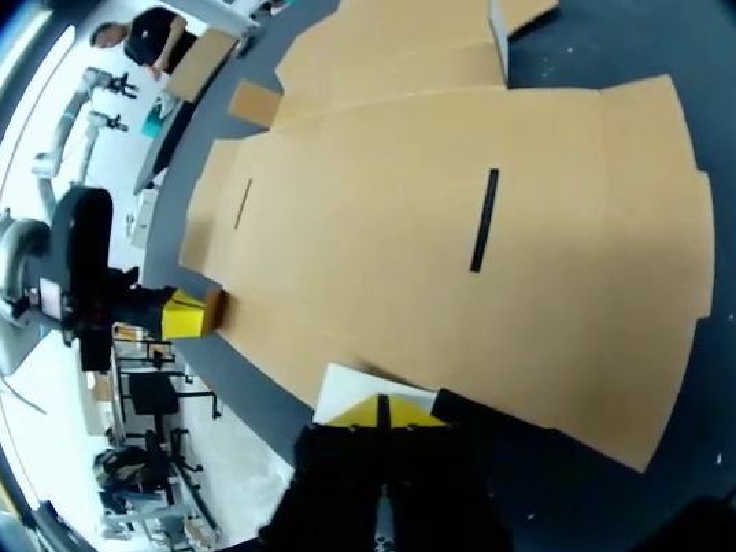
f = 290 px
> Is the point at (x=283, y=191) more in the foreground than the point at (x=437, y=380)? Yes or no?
No
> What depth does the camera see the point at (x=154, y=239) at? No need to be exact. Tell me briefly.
The camera is 45 centimeters from the point at (x=154, y=239).
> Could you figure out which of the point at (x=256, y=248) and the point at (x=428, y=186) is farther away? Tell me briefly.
the point at (x=256, y=248)
